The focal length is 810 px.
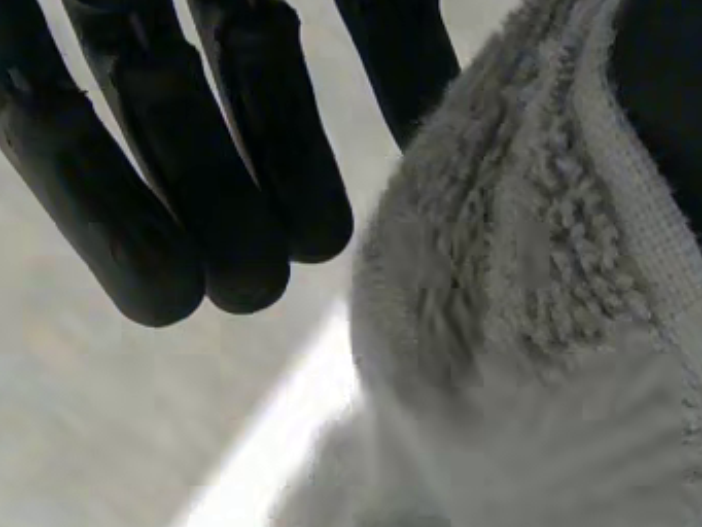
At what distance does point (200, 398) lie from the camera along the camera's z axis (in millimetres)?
548

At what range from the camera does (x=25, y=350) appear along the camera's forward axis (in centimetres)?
50.3

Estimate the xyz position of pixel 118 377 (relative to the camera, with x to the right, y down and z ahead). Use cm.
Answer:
(-15.2, 7.5, 52.6)

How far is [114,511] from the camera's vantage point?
53.5 cm

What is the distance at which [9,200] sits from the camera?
19.28 inches

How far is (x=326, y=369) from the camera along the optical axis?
526mm

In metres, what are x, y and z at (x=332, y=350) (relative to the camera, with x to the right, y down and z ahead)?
(-0.012, 0.059, 0.541)

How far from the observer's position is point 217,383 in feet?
1.809

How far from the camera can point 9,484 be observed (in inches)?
19.98

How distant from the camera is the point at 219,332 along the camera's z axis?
0.547 m

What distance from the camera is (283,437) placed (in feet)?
1.672

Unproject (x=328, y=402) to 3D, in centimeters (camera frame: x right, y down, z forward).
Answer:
(-1.4, 8.5, 49.0)
